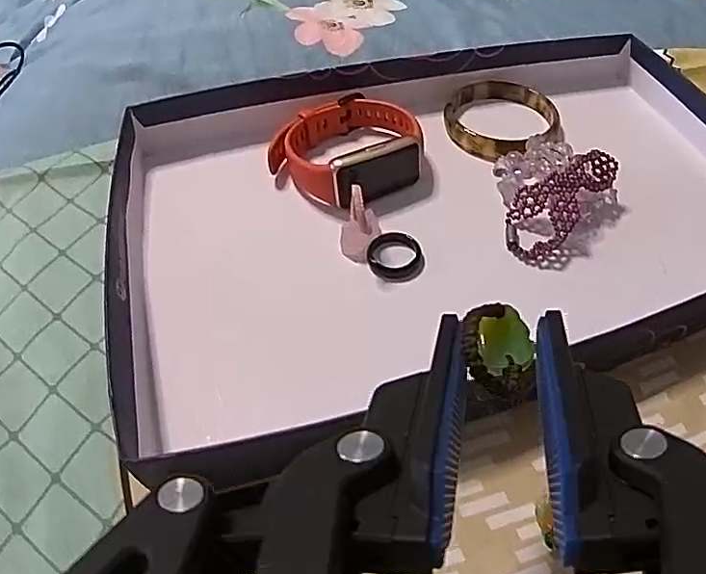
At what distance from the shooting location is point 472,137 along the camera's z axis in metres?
0.281

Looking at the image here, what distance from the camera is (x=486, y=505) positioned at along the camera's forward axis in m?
0.178

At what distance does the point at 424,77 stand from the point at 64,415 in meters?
0.241

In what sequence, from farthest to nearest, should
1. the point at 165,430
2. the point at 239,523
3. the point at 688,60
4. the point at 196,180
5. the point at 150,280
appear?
the point at 688,60 → the point at 196,180 → the point at 150,280 → the point at 165,430 → the point at 239,523

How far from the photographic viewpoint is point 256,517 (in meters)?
0.081

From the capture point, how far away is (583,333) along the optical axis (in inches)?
8.46

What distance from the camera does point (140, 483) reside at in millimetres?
187

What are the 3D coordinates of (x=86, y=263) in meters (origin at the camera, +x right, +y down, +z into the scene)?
(-0.123, -0.006, 0.252)

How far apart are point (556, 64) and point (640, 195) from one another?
0.105 metres

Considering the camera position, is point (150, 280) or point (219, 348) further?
point (150, 280)

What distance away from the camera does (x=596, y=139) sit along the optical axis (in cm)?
29.2

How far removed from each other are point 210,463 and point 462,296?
11.8 centimetres

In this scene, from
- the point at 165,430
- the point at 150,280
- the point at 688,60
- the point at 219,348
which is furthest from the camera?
the point at 688,60

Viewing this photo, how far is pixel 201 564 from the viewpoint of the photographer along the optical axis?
2.81 inches

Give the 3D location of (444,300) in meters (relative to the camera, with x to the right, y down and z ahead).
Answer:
(0.036, 0.005, 0.231)

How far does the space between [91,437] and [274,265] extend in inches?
4.09

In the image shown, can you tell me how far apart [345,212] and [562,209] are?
0.095 m

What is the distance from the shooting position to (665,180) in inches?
10.57

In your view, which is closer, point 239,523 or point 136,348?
point 239,523

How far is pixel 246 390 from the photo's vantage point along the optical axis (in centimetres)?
21.0

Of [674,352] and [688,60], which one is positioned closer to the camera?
[674,352]

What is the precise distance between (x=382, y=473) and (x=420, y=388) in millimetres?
21

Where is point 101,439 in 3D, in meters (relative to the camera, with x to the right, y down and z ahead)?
(-0.093, 0.057, 0.198)
